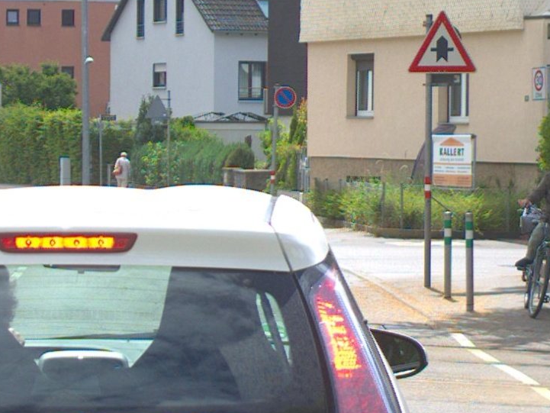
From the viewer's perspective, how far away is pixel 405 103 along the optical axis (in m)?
55.7

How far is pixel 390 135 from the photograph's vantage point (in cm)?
5636

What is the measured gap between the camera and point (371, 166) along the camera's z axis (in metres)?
57.1

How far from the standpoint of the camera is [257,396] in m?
5.18

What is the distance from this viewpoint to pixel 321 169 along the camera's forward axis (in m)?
62.5

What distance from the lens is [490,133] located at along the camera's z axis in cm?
5024

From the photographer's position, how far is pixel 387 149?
185 ft

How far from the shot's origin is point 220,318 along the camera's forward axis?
5229 millimetres

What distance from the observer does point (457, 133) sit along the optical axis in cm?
5122
